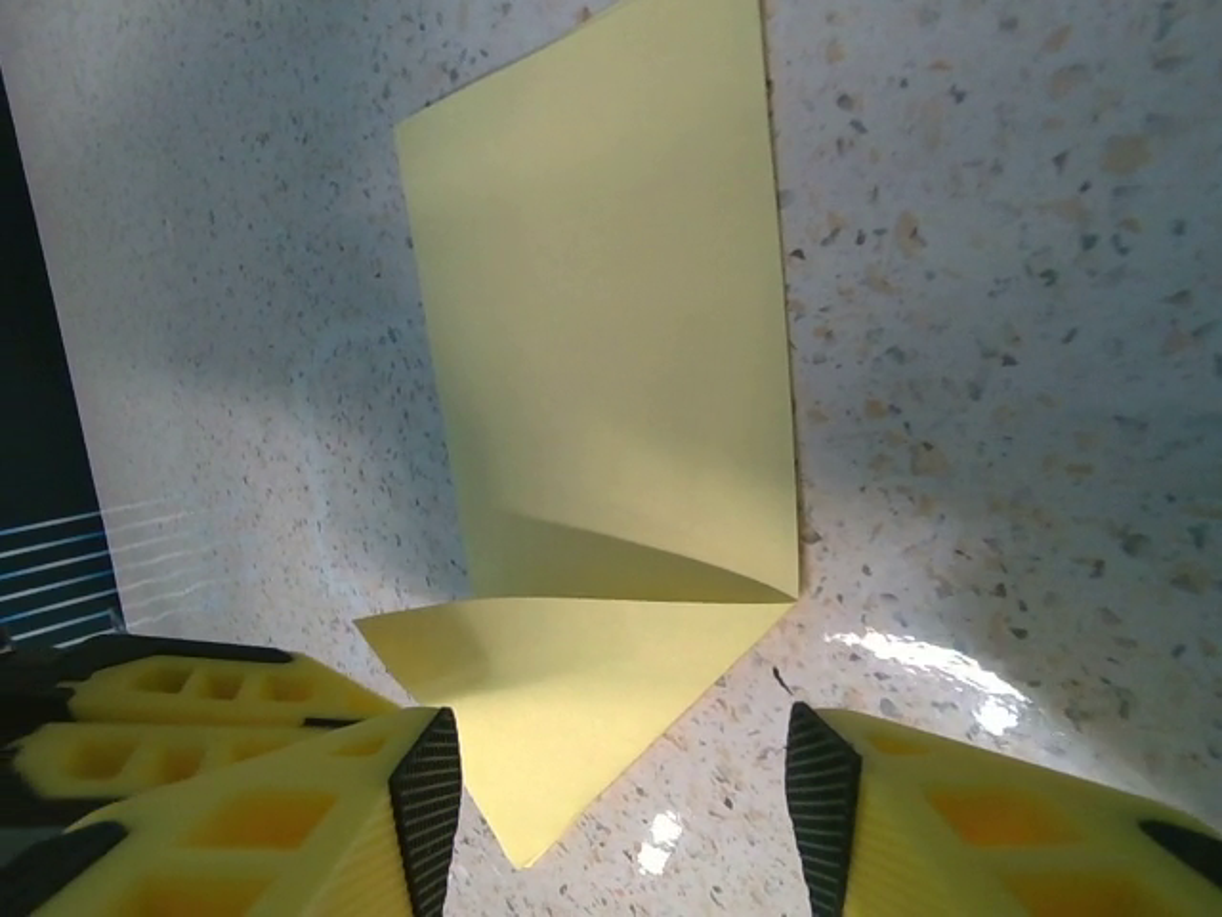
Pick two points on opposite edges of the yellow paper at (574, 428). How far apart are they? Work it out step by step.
Real size ≈ 16.1 cm
Endpoints: (563, 41), (585, 806)
Size in the image = √((585 - 563)² + (806 - 41)²) = 765 px
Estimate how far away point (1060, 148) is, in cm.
8.2
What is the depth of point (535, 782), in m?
0.185
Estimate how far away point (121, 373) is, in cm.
44.6
